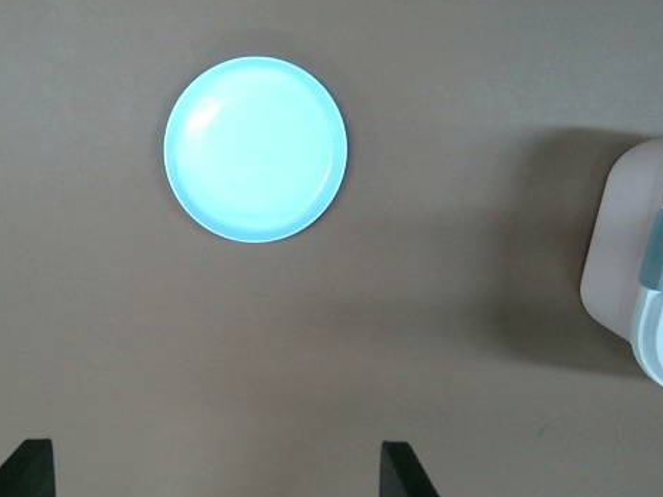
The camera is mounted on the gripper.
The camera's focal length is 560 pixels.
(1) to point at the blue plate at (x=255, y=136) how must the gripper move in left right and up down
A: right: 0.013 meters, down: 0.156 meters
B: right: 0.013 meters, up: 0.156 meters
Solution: B
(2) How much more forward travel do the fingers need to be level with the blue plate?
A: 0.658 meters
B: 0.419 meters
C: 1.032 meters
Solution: B
